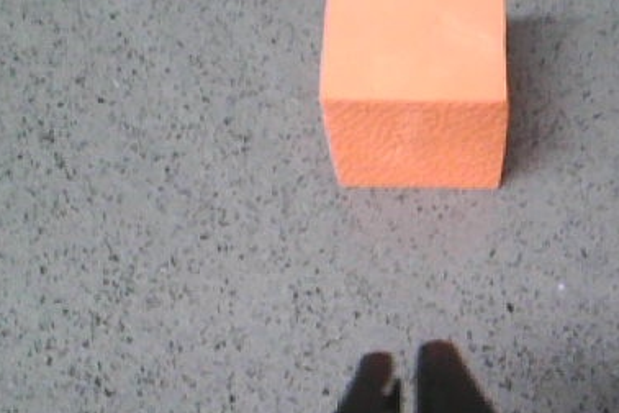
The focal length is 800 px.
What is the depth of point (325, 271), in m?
0.282
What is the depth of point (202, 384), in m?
0.264
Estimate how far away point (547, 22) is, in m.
0.330
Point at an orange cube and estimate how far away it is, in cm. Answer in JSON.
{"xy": [415, 64], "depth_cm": 24.9}
